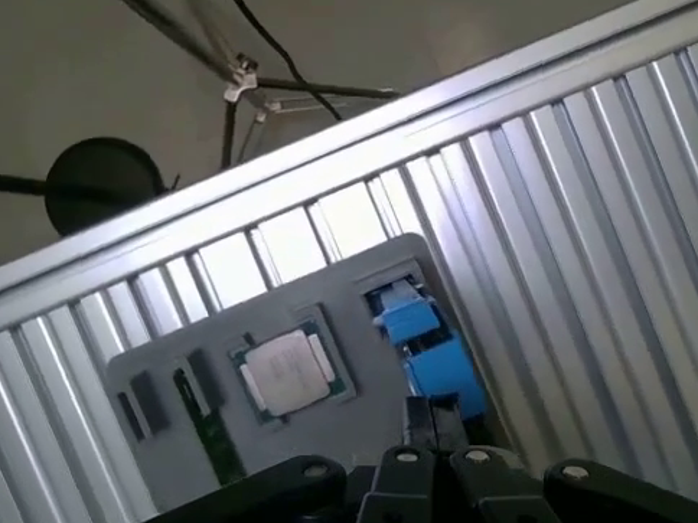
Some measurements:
| far object the point at (x=244, y=25) vs the small square chip at (x=287, y=370) | the point at (x=244, y=25) |
| closer: the point at (x=31, y=48) or the point at (x=655, y=77) | the point at (x=655, y=77) |
| the point at (x=20, y=225) distance from viewpoint | 46.8 in |
| farther object (the point at (x=671, y=257) | the point at (x=126, y=20)) | the point at (x=126, y=20) |
| the point at (x=185, y=314) camera depth | 14.0 in |
